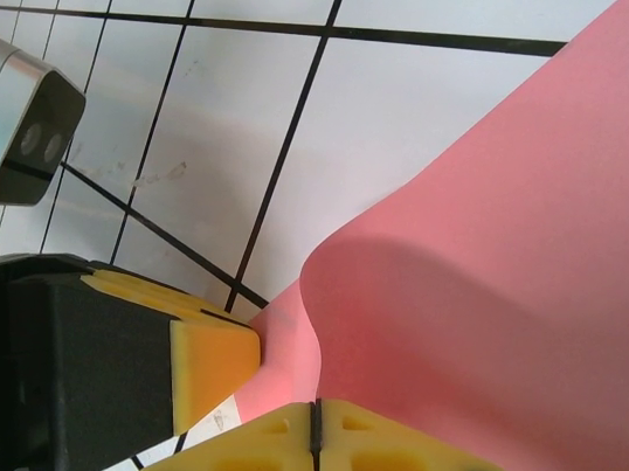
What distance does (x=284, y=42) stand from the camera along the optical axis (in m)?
0.183

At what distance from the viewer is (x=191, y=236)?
0.670 feet

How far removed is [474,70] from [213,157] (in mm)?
115

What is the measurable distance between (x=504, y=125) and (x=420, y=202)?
0.030 meters

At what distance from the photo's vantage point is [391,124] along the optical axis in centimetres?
14.6

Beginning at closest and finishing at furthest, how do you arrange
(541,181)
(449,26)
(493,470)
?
(493,470) → (541,181) → (449,26)

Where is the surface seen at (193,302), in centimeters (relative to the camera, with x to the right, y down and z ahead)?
(-4.5, 2.5, 16.9)

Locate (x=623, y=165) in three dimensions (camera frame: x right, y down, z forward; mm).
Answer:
(69, -16, 104)

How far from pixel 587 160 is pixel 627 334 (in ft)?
0.132

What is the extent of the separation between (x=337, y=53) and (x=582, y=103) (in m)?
0.084

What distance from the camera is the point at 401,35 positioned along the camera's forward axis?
14.8cm

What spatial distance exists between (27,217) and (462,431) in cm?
34.5

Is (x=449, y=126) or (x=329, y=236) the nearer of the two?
(x=449, y=126)

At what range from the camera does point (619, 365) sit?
0.098 metres

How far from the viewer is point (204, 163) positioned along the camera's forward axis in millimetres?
206

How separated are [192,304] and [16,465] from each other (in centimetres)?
7.0

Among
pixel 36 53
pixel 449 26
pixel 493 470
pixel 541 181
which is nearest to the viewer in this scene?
pixel 493 470

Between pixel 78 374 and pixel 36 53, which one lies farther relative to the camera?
pixel 36 53

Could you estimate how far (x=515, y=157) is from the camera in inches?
4.71

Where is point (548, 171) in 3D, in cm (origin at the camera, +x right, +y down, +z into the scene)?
(5.7, -1.6, 11.4)

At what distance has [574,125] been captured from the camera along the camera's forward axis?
0.112 metres

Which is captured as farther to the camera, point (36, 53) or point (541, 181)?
point (36, 53)

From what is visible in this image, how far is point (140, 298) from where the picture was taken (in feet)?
0.461
